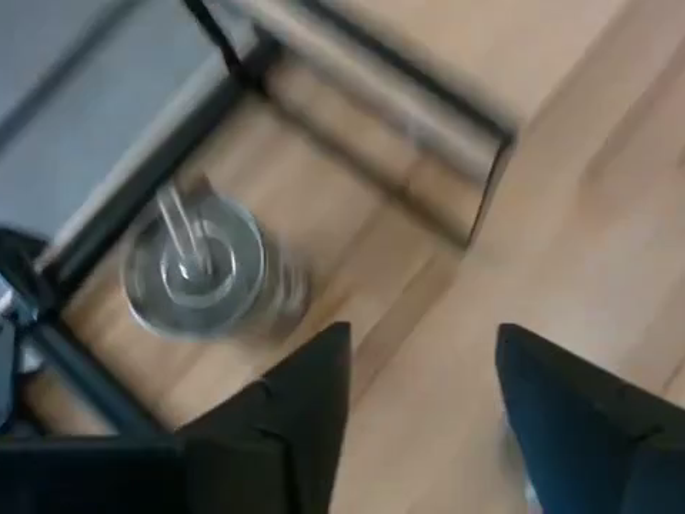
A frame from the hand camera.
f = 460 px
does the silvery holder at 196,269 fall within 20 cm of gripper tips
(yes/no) Yes
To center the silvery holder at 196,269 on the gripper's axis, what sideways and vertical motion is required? Left: 10.5 cm, down: 2.8 cm
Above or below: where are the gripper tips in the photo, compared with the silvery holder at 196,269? Below
